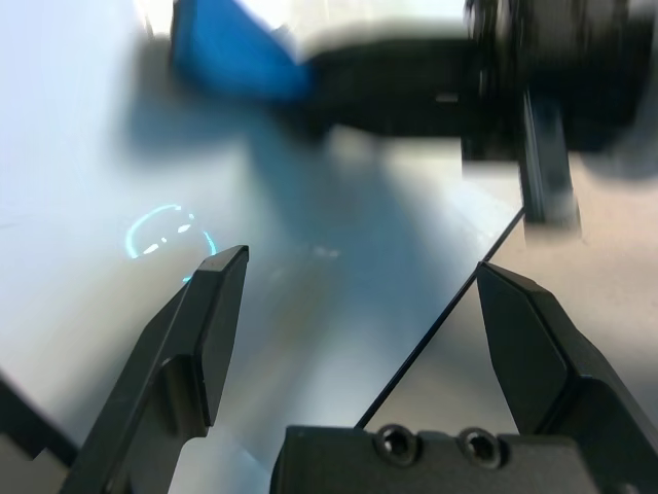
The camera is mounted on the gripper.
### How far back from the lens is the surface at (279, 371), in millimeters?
around 165 millimeters

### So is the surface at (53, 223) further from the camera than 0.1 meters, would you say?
yes

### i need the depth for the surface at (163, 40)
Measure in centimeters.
around 16.7 centimeters

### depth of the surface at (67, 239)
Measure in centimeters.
around 13.7 centimeters

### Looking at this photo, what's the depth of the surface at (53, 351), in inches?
around 5.0 inches

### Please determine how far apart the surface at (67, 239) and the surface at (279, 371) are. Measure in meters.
around 0.091 meters

